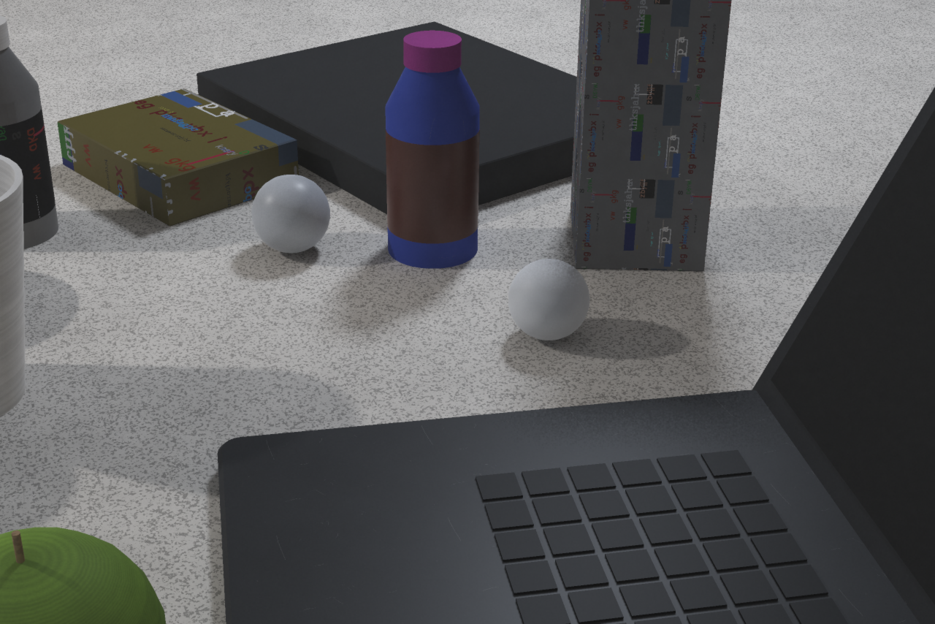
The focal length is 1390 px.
(1) Need the farther of the box at [176, 154] and the ball at [548, 299] from the camera.
Solution: box
(2) For point [794, 137] and the bottle at [432, 156], whose distance to the camera is larger?
Solution: point [794, 137]
(3) Guess how far point [38, 562] is from the lens. Report lengths in centimetres. Leave out the unit.
Solution: 41.2
